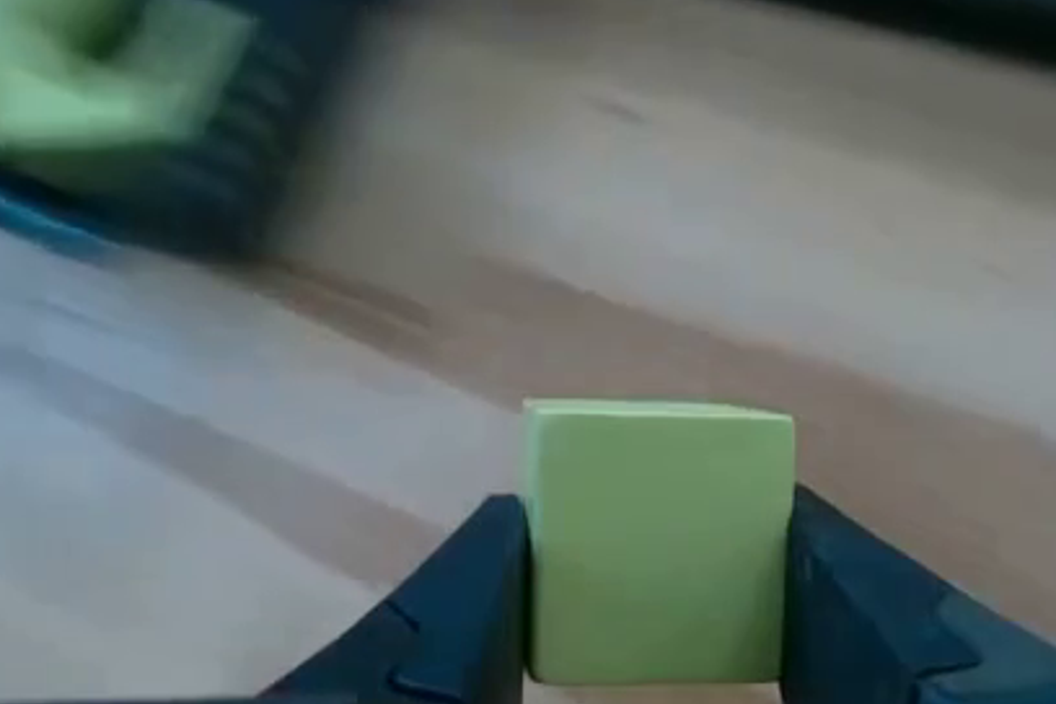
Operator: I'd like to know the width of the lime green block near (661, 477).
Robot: 2.7 cm
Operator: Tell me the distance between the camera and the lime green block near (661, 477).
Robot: 9.4 cm
